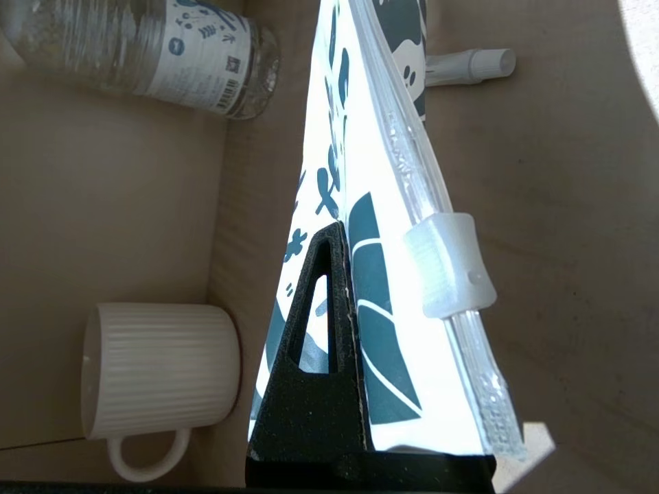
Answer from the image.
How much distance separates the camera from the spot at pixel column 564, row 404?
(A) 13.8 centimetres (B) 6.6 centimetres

(A)

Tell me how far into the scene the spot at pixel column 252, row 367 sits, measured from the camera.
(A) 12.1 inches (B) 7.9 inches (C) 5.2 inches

(A)

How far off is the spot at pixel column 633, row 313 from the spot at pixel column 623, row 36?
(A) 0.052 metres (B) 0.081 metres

(B)

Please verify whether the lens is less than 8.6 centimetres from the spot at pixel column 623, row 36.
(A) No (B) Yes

(A)

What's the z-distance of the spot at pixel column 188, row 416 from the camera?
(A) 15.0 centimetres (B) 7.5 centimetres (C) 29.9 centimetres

(C)

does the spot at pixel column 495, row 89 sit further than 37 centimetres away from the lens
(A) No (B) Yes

(A)

